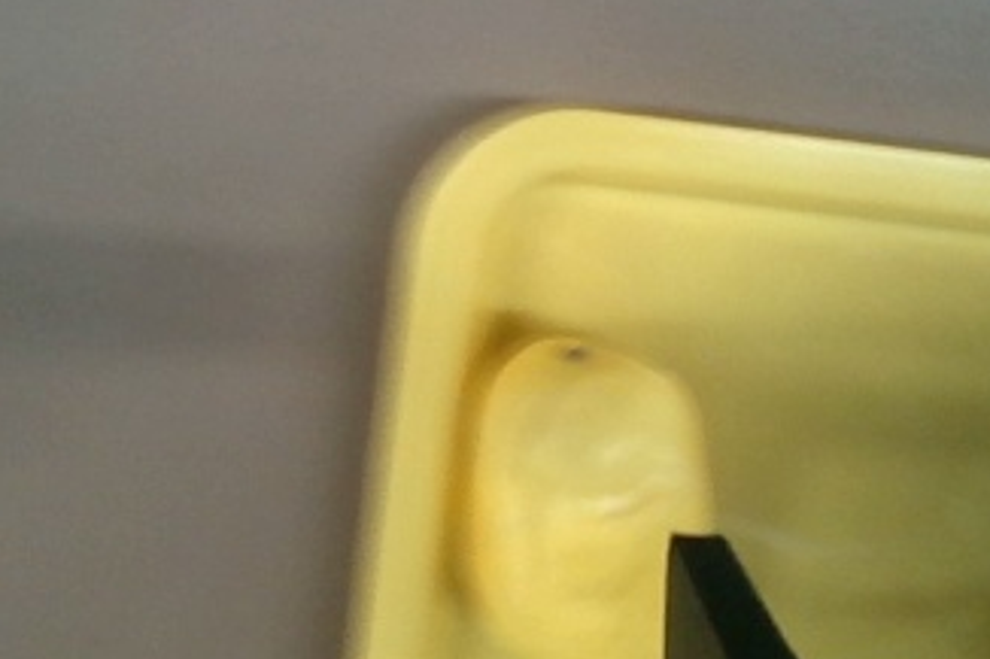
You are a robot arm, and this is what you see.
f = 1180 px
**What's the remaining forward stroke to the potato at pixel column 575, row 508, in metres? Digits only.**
0.091

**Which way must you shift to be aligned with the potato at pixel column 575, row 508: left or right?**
right

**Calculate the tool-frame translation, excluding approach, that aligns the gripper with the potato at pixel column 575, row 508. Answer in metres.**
0.049 to the right and 0.021 down

